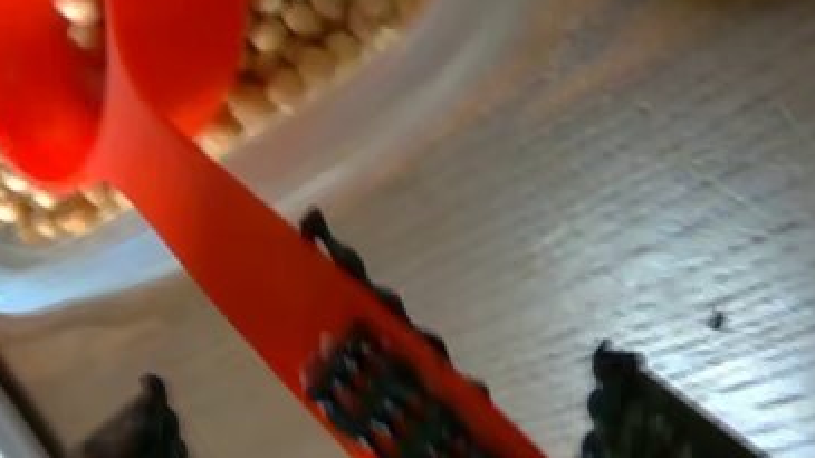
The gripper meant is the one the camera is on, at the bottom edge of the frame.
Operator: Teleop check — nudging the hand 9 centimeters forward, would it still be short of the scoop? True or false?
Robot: False.
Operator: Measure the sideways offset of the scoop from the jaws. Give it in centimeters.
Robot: Approximately 5.3 centimeters left.
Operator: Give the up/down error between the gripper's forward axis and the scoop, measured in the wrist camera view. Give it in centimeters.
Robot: Roughly 2.6 centimeters up.
